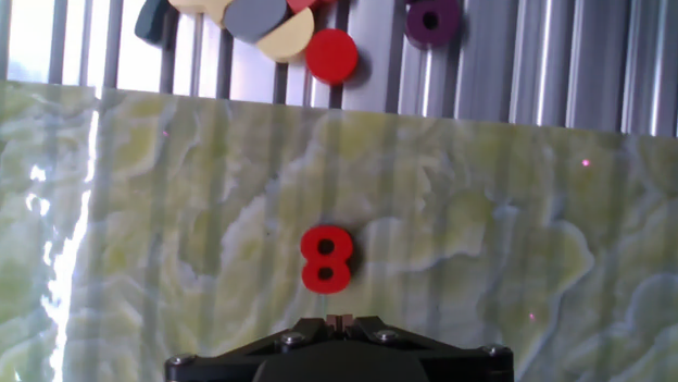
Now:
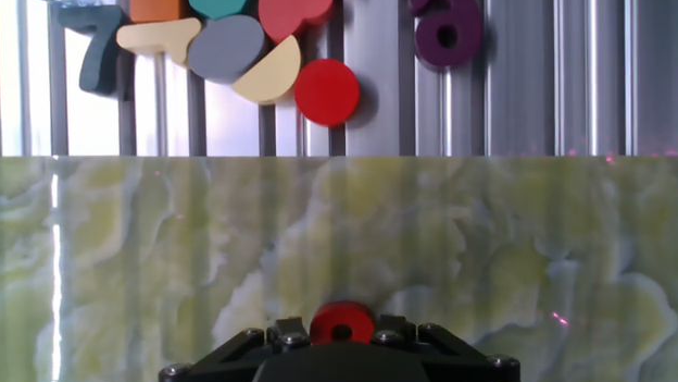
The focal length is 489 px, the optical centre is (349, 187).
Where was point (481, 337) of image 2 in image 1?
[436, 262]
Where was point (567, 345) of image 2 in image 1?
[505, 274]
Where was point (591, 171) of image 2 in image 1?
[535, 137]
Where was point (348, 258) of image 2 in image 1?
[336, 191]
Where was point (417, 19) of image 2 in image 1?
[408, 5]
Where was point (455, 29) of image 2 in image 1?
[437, 15]
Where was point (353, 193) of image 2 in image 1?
[345, 139]
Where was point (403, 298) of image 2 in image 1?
[377, 226]
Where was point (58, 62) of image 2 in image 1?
[115, 13]
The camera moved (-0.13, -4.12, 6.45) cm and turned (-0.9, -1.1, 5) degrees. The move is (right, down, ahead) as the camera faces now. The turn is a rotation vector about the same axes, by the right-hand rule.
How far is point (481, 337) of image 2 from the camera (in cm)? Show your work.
In image 1: (436, 262)
Lens distortion: small
Without the rotation = (436, 262) rotated by (0.9, 1.1, -5) degrees = (451, 246)
Parallax in y = 246 - 337 = -91 px
Pixels from centre = 246 - 187 = 59 px
Depth = (focal length × move down - pixels from centre × move ahead) / parallax = (489 × (-4.12) - 59 × 6.45) / (-91) = (-2014.68 - 380.55) / (-91) = -2395.23 / (-91) = 26.3 cm
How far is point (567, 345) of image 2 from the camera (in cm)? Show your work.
In image 1: (505, 274)
Lens distortion: small
Without the rotation = (505, 274) rotated by (0.9, 1.1, -5) degrees = (522, 252)
Parallax in y = 252 - 345 = -93 px
Pixels from centre = 252 - 187 = 65 px
Depth = (focal length × move down - pixels from centre × move ahead) / parallax = (489 × (-4.12) - 65 × 6.45) / (-93) = (-2014.68 - 419.25) / (-93) = -2433.93 / (-93) = 26.2 cm
